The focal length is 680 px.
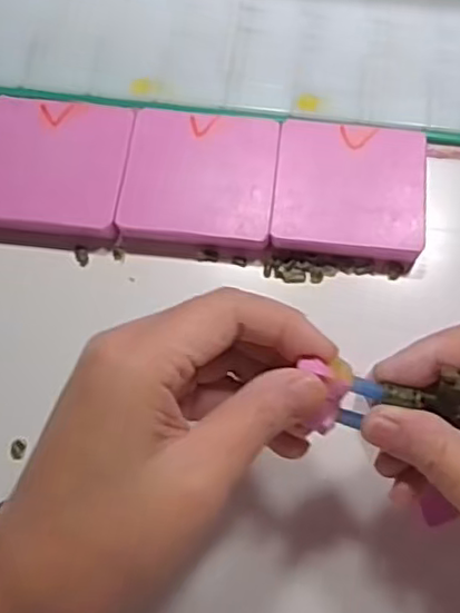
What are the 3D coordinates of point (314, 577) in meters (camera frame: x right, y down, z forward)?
(0.038, 0.114, 0.321)

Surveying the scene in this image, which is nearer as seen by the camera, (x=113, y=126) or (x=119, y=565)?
(x=119, y=565)

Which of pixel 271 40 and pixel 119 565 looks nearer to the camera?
pixel 119 565

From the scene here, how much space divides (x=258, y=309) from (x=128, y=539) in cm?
8.0

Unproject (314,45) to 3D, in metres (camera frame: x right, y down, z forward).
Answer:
(0.049, -0.151, 0.369)

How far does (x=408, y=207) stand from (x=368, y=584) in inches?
6.69

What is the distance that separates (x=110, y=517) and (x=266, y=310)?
0.080m

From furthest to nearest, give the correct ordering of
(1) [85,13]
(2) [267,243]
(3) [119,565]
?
(1) [85,13] > (2) [267,243] > (3) [119,565]

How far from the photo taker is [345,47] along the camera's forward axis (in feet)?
1.206

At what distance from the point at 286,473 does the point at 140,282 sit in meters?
0.116

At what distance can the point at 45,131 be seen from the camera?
1.157ft

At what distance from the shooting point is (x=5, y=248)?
0.364 metres

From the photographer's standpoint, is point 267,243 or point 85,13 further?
point 85,13

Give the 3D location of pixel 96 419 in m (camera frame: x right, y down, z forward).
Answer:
(-0.039, 0.032, 0.219)

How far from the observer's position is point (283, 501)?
0.327m

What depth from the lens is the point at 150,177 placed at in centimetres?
34.6

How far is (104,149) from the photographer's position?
1.145 feet

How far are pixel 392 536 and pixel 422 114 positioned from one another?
211mm

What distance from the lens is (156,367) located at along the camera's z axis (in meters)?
0.222

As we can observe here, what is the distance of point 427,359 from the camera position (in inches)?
9.58

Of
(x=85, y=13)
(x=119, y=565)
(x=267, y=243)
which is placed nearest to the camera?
(x=119, y=565)

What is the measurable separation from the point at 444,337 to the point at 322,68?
0.192 metres

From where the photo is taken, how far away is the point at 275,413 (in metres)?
0.244
